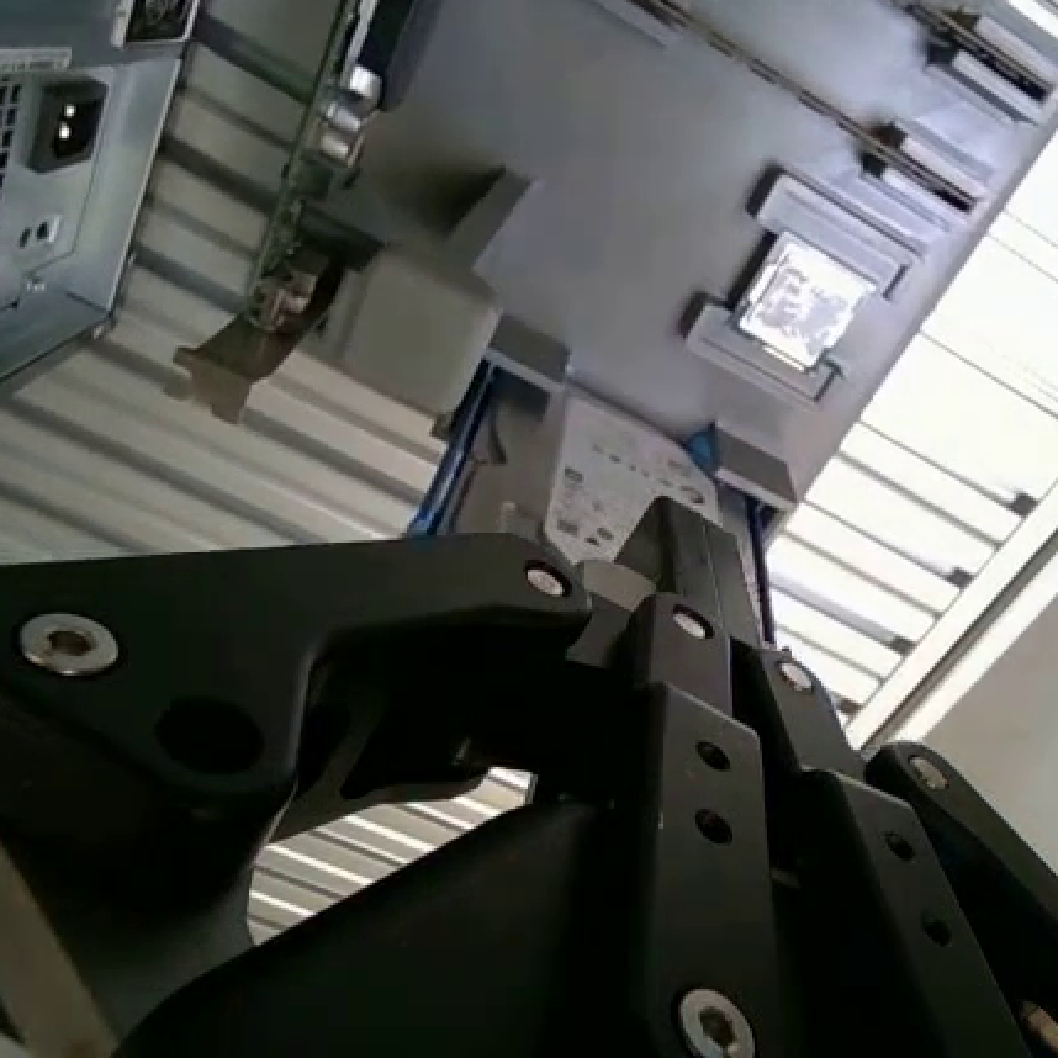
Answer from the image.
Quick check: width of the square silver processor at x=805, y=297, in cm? I'd put it at 3.6 cm.
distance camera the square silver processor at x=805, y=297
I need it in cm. Approximately 32.9 cm.
